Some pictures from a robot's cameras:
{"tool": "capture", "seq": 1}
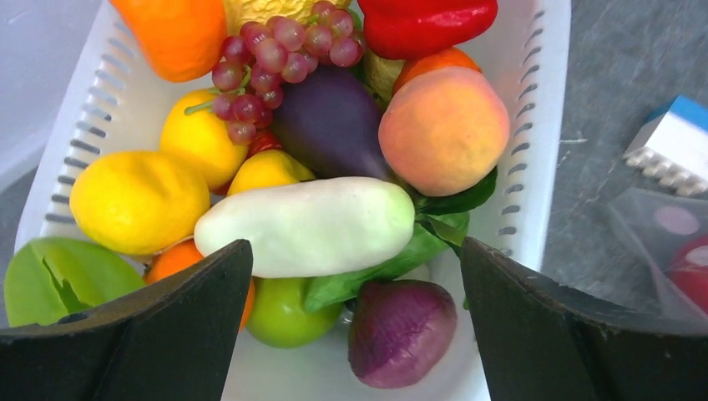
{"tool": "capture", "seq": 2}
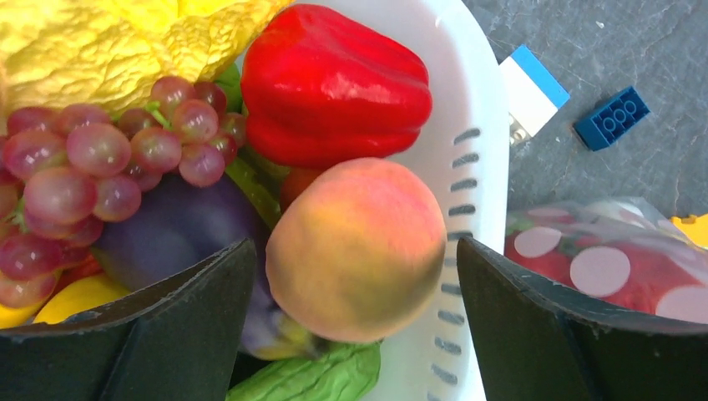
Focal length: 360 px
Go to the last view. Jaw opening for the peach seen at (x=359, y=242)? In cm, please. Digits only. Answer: 7.4
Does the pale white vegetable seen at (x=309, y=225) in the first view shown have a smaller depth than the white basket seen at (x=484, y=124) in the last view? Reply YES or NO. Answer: NO
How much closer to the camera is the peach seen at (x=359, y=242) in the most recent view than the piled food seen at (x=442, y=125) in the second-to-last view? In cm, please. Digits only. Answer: 6.0
